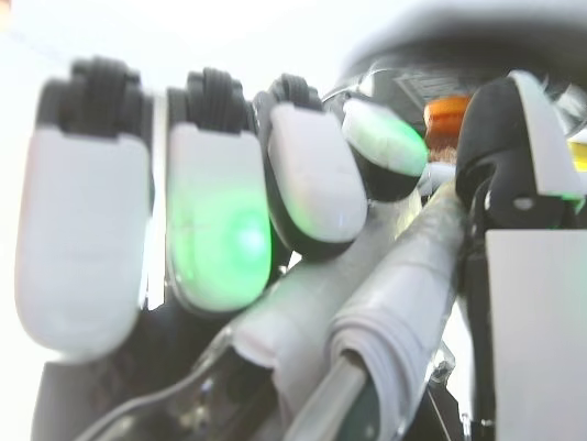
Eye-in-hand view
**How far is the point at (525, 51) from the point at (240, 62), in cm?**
Just about 14.6 centimeters.

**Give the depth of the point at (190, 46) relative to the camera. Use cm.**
The camera is 20.1 centimeters from the point at (190, 46).

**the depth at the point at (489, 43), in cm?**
14.6 centimeters from the camera.

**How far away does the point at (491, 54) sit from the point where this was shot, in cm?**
Roughly 14.9 centimeters.

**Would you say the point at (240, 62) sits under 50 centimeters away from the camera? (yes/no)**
Yes.

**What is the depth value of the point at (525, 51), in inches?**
Roughly 5.7 inches from the viewpoint.

